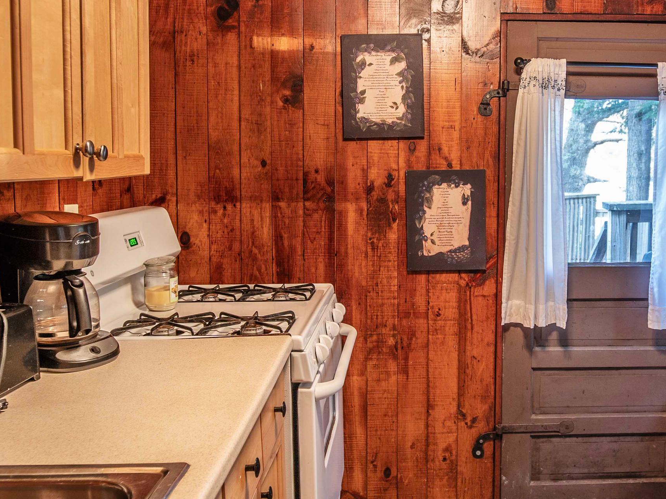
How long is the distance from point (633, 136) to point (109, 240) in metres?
1.83

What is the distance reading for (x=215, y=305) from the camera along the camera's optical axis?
2.09 m

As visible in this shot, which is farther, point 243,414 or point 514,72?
point 514,72

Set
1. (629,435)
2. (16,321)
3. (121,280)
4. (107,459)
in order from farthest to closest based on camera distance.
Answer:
(629,435)
(121,280)
(16,321)
(107,459)

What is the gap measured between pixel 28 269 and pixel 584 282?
1.81m

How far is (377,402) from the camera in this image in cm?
243

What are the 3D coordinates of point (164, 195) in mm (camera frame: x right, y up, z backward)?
(-596, 211, -2425)

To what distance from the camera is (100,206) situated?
229 cm

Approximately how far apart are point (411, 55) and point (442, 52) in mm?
117

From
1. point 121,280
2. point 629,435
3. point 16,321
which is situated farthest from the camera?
point 629,435

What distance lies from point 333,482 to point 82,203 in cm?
119

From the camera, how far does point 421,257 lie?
7.66ft

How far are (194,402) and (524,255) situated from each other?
1388 mm

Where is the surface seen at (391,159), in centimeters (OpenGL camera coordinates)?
(23, 34, -230)

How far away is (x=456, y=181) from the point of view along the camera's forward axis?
2.27m

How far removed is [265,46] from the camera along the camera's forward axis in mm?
2304

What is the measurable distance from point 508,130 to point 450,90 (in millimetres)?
263

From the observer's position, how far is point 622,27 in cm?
216

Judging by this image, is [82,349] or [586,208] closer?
[82,349]

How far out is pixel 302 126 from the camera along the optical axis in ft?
7.63

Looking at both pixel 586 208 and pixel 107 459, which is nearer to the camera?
pixel 107 459

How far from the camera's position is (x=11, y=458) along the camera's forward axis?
3.55 feet

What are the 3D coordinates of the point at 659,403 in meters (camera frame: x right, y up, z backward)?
(1.30, -0.61, -2.32)
